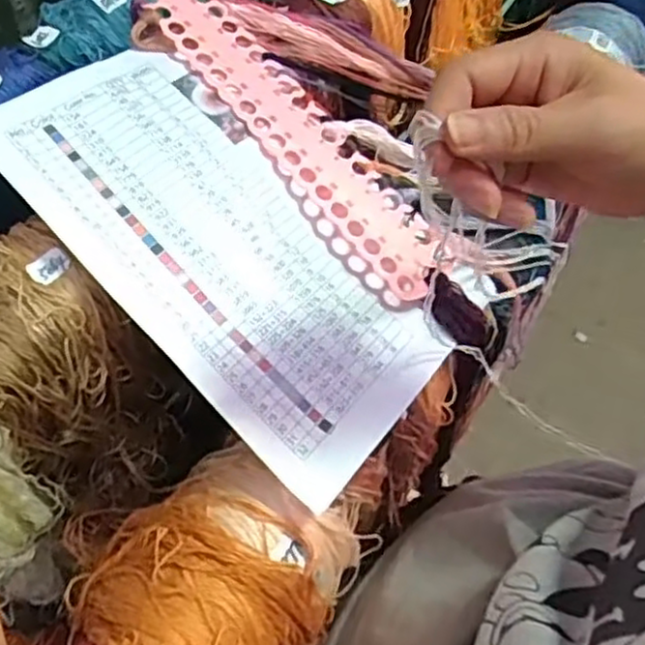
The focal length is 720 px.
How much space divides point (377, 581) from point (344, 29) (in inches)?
15.22

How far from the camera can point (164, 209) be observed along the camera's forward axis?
42.8 centimetres

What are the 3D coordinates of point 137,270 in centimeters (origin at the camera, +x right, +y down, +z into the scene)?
(-10.6, -3.1, 40.5)

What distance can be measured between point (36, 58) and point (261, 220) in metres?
0.281

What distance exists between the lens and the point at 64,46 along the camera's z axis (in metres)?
0.580

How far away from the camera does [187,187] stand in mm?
438

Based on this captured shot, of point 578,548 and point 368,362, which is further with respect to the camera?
point 368,362

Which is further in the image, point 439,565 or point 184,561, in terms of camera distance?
point 439,565

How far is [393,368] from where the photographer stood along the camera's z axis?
44.9 centimetres

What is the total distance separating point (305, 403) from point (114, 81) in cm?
23.9

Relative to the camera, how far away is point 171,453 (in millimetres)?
588

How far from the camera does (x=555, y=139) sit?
272 mm

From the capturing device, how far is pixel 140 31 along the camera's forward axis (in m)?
0.462

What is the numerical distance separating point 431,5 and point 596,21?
0.152 m

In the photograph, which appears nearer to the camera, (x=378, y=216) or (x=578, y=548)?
(x=578, y=548)

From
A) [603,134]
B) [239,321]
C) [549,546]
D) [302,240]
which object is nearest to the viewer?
[603,134]

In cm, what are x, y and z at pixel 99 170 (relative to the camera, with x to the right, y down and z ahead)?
(-13.7, -9.3, 42.1)

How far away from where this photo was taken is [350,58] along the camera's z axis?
531mm

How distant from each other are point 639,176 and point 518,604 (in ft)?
0.581

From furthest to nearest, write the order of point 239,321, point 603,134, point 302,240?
point 302,240 → point 239,321 → point 603,134

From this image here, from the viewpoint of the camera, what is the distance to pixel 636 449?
1756mm

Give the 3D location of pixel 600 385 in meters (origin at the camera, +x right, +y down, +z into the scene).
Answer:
(0.635, 0.131, 1.746)

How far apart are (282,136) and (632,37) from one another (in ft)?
1.276
